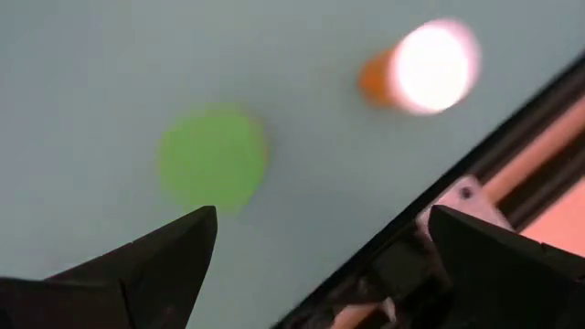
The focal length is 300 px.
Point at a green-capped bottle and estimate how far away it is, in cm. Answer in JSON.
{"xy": [212, 157], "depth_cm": 21.4}
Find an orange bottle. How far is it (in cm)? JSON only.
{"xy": [425, 67], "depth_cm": 15.4}
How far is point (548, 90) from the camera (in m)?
0.231
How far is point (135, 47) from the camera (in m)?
0.194
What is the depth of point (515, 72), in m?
0.228
